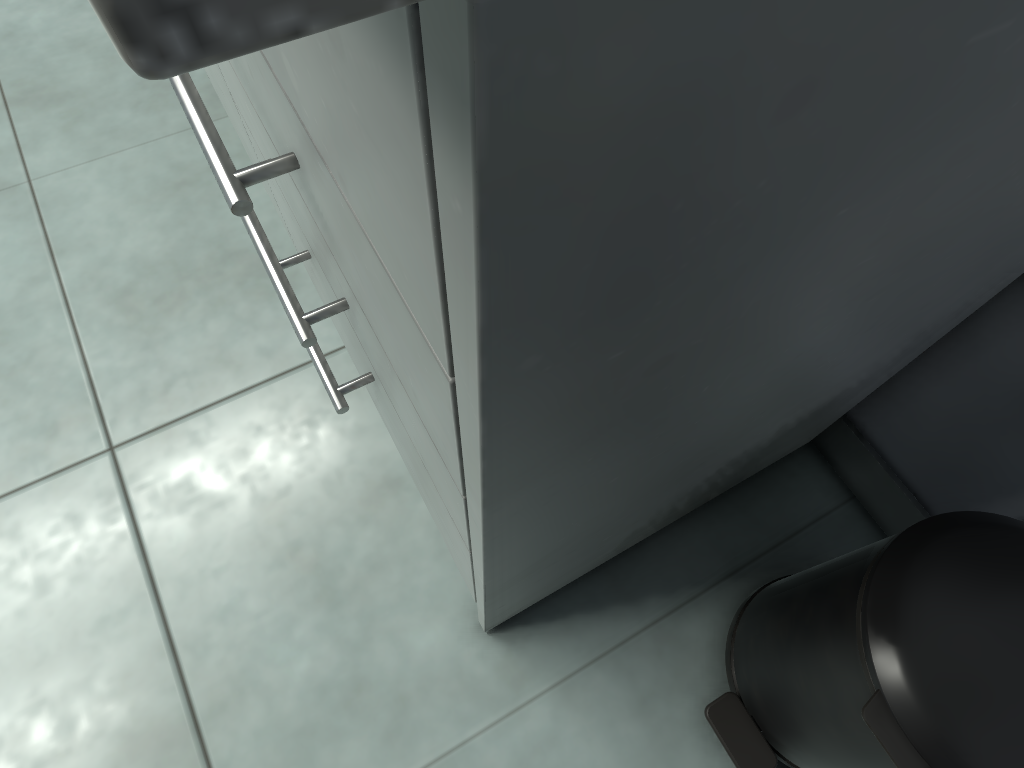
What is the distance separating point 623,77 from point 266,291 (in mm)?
1082

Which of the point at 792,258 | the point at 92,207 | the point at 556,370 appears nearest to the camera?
the point at 556,370

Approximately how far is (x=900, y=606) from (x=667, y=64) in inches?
22.53

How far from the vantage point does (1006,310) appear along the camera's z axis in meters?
0.64

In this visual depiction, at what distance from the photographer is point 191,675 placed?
82.2 cm

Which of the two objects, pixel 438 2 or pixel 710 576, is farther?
pixel 710 576

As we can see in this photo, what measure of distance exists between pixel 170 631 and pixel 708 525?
29.90 inches

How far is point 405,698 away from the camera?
2.689 feet

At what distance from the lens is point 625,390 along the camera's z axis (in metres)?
0.25

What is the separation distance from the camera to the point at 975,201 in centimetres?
28.6

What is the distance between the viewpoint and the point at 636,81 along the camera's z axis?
106mm

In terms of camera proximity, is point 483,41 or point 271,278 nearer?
point 483,41

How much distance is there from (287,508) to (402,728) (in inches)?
13.34

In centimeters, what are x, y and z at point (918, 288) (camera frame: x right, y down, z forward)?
(25.1, -5.9, 39.1)

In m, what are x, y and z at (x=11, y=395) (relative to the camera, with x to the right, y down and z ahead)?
(-0.777, 0.018, 0.985)

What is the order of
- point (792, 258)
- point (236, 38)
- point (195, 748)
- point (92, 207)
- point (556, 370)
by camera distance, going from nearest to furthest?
point (236, 38) → point (556, 370) → point (792, 258) → point (195, 748) → point (92, 207)

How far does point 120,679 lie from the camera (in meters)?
0.82

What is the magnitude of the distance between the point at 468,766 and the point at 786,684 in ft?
1.30

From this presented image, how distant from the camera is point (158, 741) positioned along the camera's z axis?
0.79 metres

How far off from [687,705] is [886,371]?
0.49 metres

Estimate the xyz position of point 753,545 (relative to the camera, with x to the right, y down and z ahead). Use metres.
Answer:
(0.352, 0.235, 0.924)

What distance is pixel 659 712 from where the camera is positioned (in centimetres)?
82.3

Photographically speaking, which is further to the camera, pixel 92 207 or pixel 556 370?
pixel 92 207
